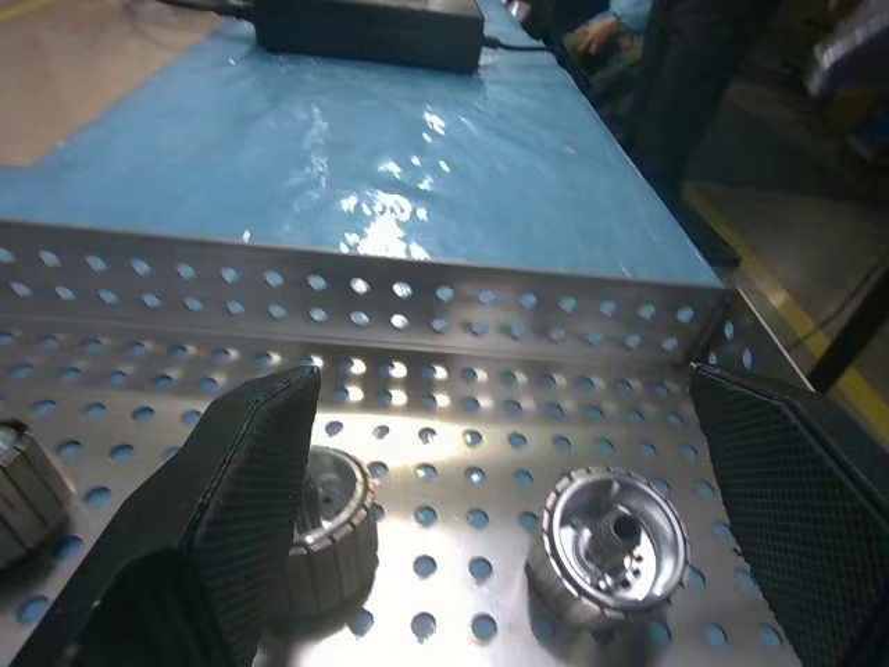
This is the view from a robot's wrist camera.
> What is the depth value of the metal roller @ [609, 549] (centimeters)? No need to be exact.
Around 13 cm.
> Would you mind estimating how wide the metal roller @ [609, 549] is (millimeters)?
That'd be about 40 mm.
